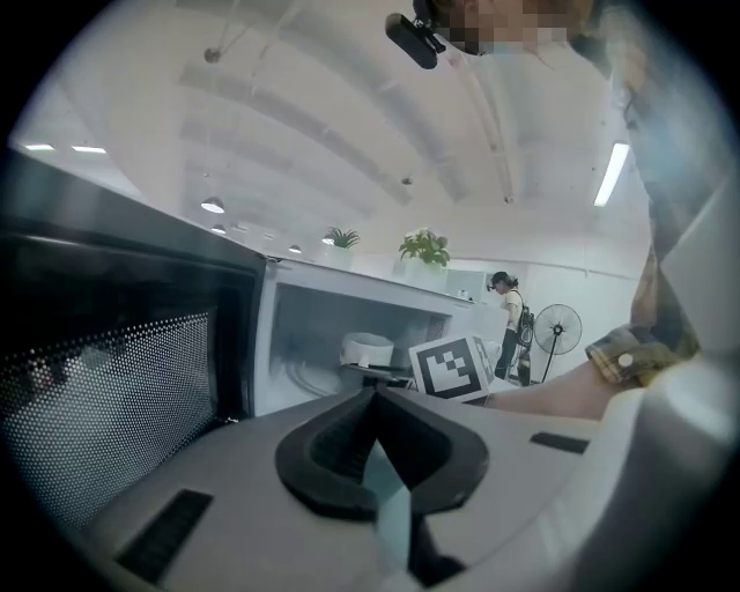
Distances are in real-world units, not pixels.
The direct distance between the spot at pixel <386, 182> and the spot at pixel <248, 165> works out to 3.15 m.
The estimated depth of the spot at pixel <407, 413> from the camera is 0.07 m.
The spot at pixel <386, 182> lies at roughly 3.40 m from the camera.
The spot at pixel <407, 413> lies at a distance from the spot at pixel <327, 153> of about 4.00 m.
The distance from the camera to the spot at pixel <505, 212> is 2.83 m.
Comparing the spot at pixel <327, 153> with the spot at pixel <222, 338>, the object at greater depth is the spot at pixel <327, 153>.
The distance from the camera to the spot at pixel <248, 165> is 2.81 m.
